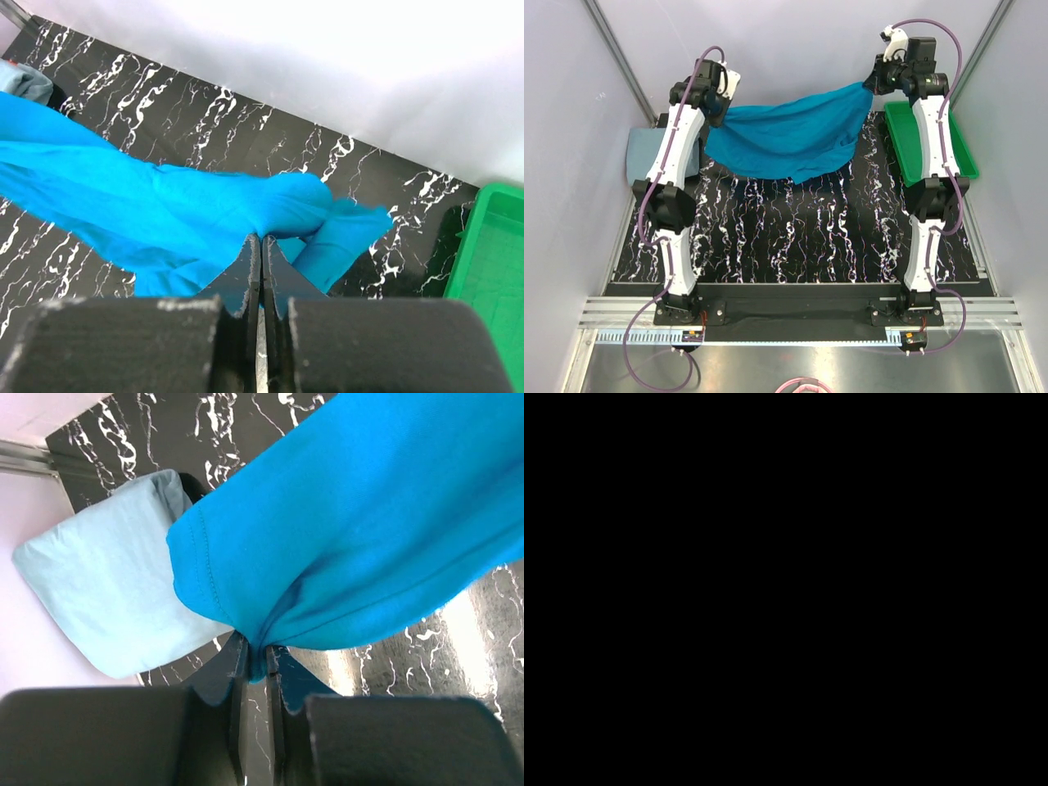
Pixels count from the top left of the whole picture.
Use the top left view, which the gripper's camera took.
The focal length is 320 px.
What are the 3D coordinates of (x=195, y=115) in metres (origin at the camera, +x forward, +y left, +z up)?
(0.541, 0.118, 0.142)

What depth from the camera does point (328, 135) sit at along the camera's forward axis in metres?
0.49

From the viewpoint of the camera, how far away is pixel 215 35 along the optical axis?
0.42 m

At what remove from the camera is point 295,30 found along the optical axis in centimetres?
33.3

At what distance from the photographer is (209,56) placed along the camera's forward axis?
47.1 centimetres

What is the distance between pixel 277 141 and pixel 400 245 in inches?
9.23

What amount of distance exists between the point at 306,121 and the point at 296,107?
3.0 cm

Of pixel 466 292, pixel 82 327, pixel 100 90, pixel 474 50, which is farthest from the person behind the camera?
pixel 100 90

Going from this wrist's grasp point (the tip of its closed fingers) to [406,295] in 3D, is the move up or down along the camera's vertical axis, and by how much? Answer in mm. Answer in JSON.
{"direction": "down", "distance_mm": 105}

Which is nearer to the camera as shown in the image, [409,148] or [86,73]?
[409,148]

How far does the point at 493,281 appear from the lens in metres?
0.40

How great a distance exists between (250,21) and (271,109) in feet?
0.57

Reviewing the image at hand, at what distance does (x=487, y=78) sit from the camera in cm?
27.0

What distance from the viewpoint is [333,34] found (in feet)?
1.02

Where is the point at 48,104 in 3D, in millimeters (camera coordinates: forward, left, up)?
(607, 417, 183)

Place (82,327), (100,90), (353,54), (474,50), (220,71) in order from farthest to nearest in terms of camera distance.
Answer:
(100,90), (220,71), (353,54), (474,50), (82,327)

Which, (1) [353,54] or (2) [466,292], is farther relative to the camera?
(2) [466,292]

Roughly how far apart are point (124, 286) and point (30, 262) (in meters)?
0.18

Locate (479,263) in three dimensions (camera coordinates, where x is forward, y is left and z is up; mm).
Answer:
(404, -273, -80)

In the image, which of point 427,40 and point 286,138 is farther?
point 286,138

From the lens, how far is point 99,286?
0.49 metres

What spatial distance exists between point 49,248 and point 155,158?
8.94 inches

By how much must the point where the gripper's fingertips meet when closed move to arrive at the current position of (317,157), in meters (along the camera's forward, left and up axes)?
(0.335, -0.080, 0.083)

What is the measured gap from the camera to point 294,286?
0.09 metres

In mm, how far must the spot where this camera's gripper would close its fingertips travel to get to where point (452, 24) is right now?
229

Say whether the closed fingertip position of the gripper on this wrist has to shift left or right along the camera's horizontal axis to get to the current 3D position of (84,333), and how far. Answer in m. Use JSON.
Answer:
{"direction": "left", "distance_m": 0.016}

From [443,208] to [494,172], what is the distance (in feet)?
0.25
